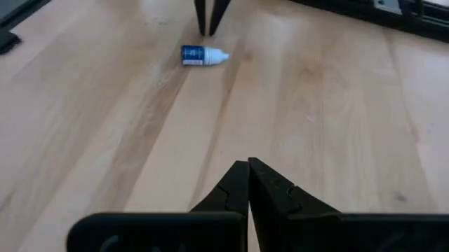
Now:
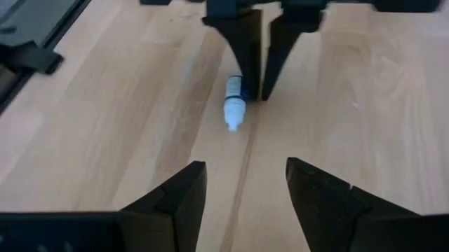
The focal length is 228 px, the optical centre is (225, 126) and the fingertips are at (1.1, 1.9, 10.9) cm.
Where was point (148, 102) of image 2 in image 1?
[112, 95]
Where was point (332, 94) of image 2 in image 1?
[289, 107]
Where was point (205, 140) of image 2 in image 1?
[170, 136]
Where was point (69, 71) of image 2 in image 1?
[26, 54]
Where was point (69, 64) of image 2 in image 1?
[26, 47]
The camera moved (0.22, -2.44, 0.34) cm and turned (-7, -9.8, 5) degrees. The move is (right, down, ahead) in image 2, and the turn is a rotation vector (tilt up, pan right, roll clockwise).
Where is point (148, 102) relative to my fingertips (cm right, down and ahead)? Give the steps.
Same point in image 1: (112, 95)
Lens distortion: small
With the camera's turn undone = (112, 95) rotated by (7, 9.8, -5) degrees = (152, 77)
Parallax in y = 77 - 102 = -25 px
Pixels from centre = 77 - 126 = -49 px
Depth = (focal length * move down - pixels from centre * move ahead) / parallax = (228 * (-2.44) - (-49) * 0.34) / (-25) = (-556.32 - (-16.66)) / (-25) = -539.66 / (-25) = 21.6 cm
Right of the camera = (x - centre x) * depth / focal length = (148 - 225) * 21.6 / 228 = -7.3 cm
Down from the camera = (y - centre y) * depth / focal length = (102 - 126) * 21.6 / 228 = -2.3 cm
Offset = (right, down, depth) - fingertips = (-7.3, -2.3, 21.6) - (1.1, 1.9, 10.9) = (-8.4, -4.2, 10.7) cm
Between the fingers? no
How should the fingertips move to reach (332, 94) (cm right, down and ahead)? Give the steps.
Same point in image 1: (289, 107)
Lens distortion: small
With the camera's turn undone = (289, 107) rotated by (7, 9.8, -5) degrees = (332, 68)
Parallax in y = 68 - 94 = -26 px
Pixels from centre = 68 - 126 = -58 px
Depth = (focal length * move down - pixels from centre * move ahead) / parallax = (228 * (-2.44) - (-58) * 0.34) / (-26) = (-556.32 - (-19.72)) / (-26) = -536.6 / (-26) = 20.6 cm
Right of the camera = (x - centre x) * depth / focal length = (332 - 225) * 20.6 / 228 = 9.7 cm
Down from the camera = (y - centre y) * depth / focal length = (94 - 126) * 20.6 / 228 = -2.9 cm
Offset = (right, down, depth) - fingertips = (9.7, -2.9, 20.6) - (1.1, 1.9, 10.9) = (8.6, -4.8, 9.7) cm
Between the fingers? no
